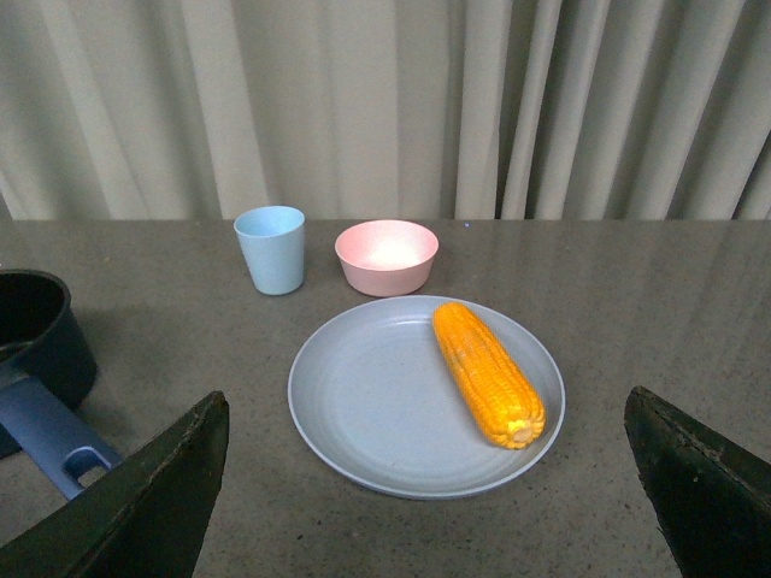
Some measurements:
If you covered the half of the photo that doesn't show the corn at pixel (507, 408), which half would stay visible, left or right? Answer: Right.
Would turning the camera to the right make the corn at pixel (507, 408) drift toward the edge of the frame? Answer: No.
